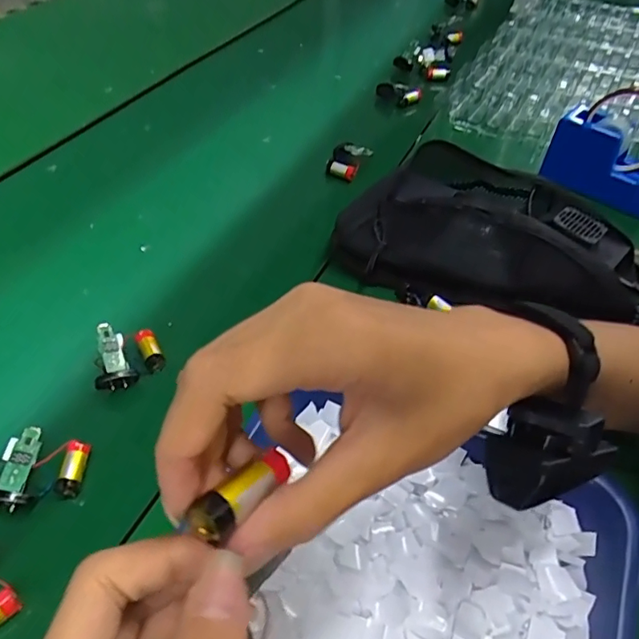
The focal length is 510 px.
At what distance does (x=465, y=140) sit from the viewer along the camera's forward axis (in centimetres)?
71.9

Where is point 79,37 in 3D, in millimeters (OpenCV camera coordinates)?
(-332, -391, 708)

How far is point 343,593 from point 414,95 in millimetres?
680

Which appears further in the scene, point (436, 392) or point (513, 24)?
point (513, 24)

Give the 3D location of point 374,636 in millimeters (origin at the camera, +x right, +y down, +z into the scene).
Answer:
(29, 170, 273)

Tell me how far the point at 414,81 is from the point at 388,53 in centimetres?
6.1

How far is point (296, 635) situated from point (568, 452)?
0.565ft

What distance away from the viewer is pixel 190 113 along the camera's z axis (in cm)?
76.7

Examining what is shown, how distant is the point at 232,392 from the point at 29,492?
278 mm

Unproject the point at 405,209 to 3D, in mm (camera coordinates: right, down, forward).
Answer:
(82, -104, 486)

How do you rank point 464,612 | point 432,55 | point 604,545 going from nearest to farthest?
point 464,612 → point 604,545 → point 432,55

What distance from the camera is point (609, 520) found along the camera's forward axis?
32.1 centimetres

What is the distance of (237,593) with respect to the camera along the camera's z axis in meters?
0.149

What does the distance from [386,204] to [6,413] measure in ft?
1.221

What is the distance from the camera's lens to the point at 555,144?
619 mm

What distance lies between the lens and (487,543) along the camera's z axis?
318mm

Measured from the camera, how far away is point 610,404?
1.054ft

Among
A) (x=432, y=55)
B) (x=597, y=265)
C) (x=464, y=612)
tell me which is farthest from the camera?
(x=432, y=55)

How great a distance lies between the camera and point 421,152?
1.660 feet

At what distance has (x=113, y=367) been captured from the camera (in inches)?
15.98

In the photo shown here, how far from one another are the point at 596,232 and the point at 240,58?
2.008ft

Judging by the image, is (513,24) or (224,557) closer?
(224,557)

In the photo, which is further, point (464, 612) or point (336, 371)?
point (464, 612)
